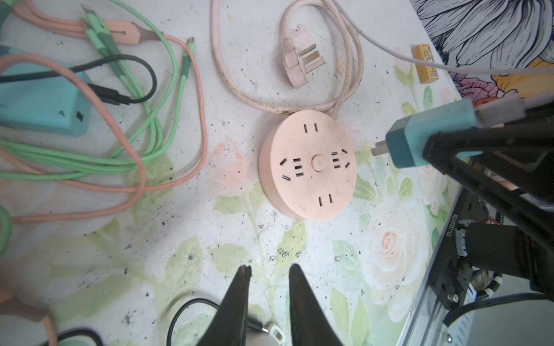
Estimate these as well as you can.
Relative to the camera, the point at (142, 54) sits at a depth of 6.4 in.
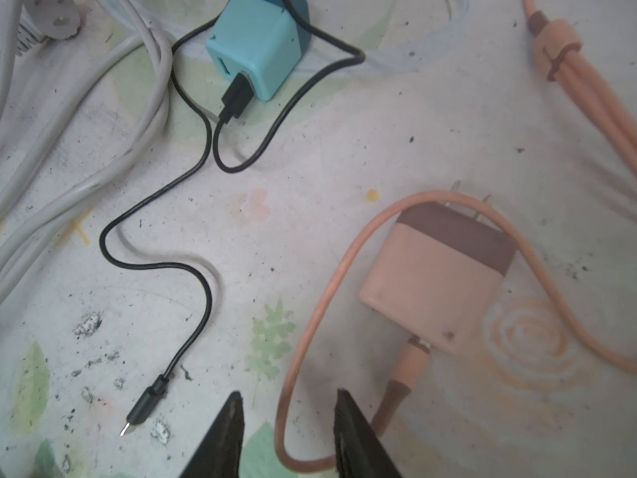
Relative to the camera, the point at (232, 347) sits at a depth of 5.0 in.
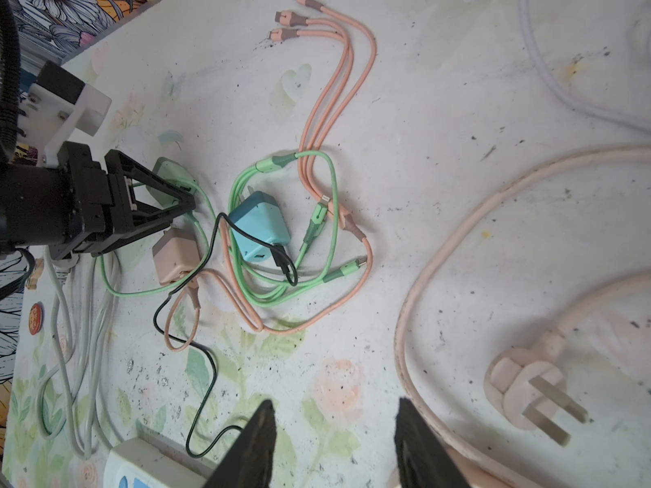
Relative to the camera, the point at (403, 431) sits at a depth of 3.0 in.
